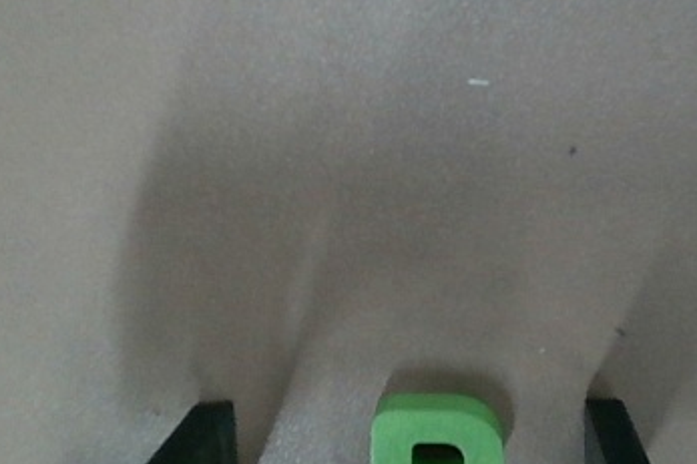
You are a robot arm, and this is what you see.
Quick one: lateral offset from the jaws to the green letter in mm? A rough figure will do. Format: JSON Use signs: + is right.

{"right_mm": 6}

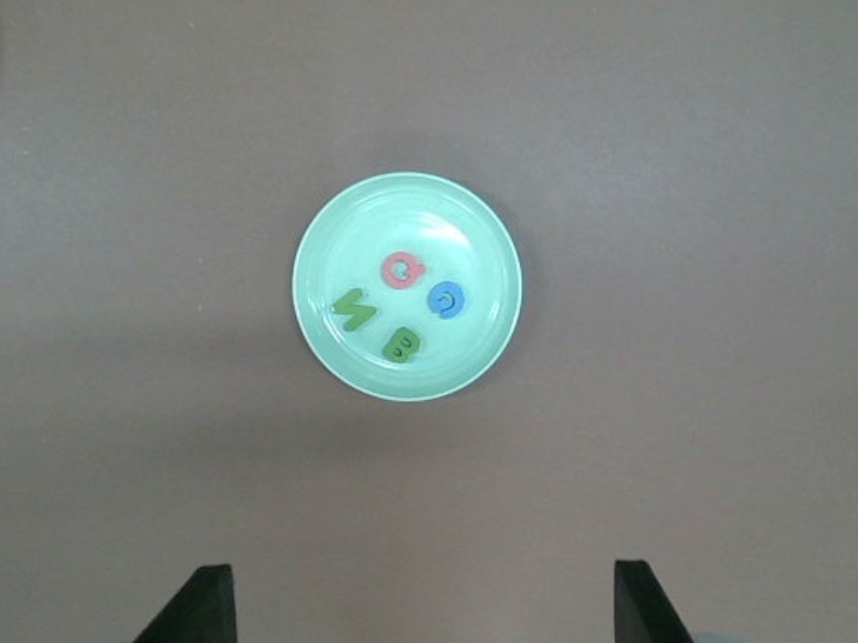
Quick one: lateral offset from the jaws to the green plate located at (405, 270) in mm? A rough figure will do. Format: JSON Positive means right.

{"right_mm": -40}

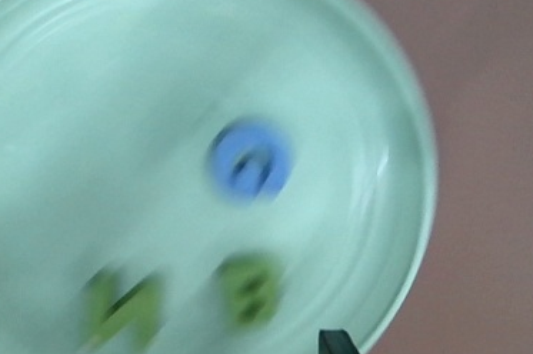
Quick one: lateral offset from the jaws to the green letter located at (110, 316) in mm? A rough figure will do. Format: JSON Use signs: + is right.

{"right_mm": -22}

